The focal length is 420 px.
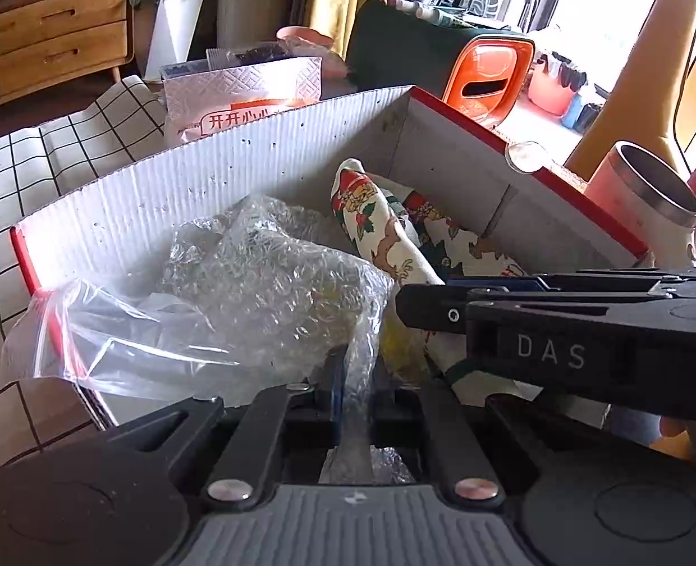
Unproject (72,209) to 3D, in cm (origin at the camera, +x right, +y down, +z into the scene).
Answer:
(-12.3, -3.2, 15.6)

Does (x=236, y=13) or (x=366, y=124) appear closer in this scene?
(x=366, y=124)

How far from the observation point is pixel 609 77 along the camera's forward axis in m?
2.02

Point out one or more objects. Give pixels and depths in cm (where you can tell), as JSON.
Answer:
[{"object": "clear zip bag", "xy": [95, 336]}, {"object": "Christmas-print cloth", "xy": [392, 229], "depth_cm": 19.2}, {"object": "cardboard box", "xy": [224, 173], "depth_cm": 21.9}, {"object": "tissue pack", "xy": [246, 94], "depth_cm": 27.0}, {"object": "pink steel-lined cup", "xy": [650, 201], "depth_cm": 22.2}]

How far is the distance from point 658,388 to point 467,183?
0.24 metres

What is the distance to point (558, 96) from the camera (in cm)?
208.8

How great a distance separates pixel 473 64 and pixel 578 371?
0.37 m

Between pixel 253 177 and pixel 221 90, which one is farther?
pixel 221 90

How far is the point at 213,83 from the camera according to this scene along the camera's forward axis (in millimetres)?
256

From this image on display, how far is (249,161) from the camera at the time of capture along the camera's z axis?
0.23 m

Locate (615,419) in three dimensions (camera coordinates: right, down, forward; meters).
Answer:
(0.185, 0.097, 0.238)

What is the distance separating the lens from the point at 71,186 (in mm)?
299

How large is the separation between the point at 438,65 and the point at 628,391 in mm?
355

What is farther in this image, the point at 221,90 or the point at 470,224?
the point at 470,224

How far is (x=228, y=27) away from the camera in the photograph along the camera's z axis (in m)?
1.41

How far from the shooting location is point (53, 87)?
4.073 feet

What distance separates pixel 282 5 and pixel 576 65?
183.5 cm

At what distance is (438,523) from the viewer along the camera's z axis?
0.177ft
